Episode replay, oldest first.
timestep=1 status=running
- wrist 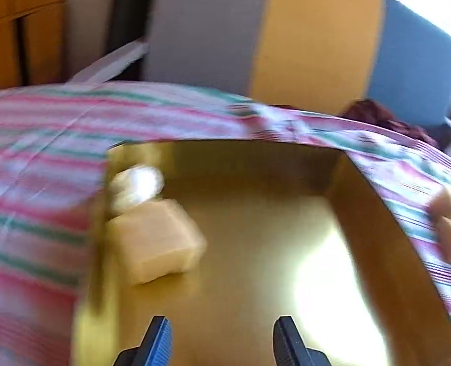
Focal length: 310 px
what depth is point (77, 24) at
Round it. 117 cm.
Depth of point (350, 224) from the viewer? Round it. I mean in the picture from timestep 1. 33 cm.
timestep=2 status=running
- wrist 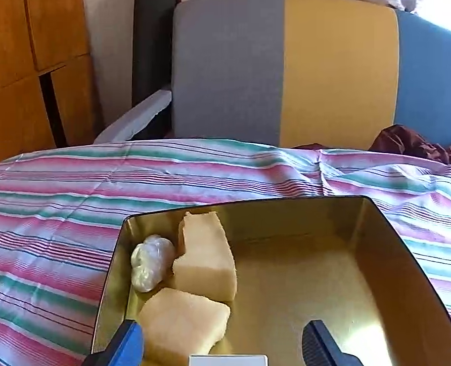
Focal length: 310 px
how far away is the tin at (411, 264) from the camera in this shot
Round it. 24 cm.
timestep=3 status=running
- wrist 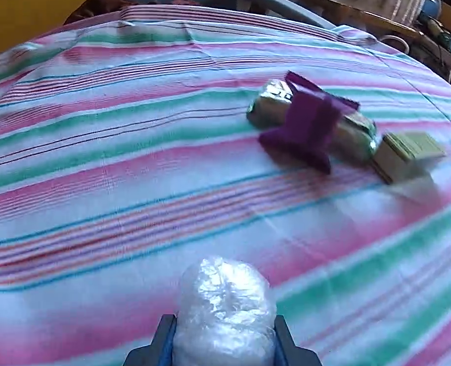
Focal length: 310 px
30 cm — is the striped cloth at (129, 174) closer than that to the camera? Yes.
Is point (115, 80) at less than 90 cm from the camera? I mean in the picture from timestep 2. No.
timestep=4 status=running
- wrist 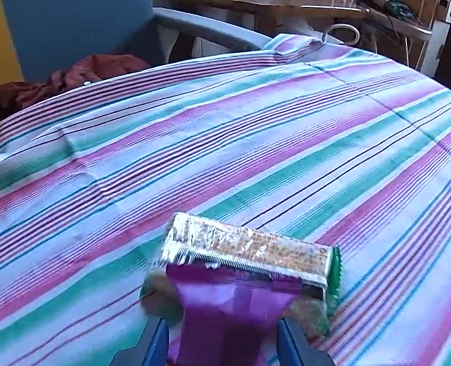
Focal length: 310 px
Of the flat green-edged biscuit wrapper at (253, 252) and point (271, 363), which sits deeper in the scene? The flat green-edged biscuit wrapper at (253, 252).
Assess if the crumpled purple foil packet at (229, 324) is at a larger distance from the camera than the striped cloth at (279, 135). No.
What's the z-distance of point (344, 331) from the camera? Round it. 14 cm.
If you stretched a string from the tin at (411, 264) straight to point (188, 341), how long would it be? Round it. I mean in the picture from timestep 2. 21 cm.
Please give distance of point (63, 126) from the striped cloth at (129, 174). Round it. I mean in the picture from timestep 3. 8 cm.
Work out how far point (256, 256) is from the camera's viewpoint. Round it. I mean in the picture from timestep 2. 32 cm.
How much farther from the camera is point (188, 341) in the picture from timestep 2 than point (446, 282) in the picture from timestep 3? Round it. 4 cm.
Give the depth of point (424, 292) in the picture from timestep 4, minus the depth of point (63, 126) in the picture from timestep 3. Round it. -4 cm.
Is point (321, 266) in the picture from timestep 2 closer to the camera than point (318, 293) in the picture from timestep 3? No.
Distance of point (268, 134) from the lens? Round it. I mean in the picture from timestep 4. 27 cm.
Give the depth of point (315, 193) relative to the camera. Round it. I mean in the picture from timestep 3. 19 cm.
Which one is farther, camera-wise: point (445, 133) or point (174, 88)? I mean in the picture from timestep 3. Point (445, 133).
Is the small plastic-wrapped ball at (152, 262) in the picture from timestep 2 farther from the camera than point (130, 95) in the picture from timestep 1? No.
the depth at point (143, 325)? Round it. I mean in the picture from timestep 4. 15 cm.
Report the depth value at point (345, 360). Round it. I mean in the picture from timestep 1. 20 cm.
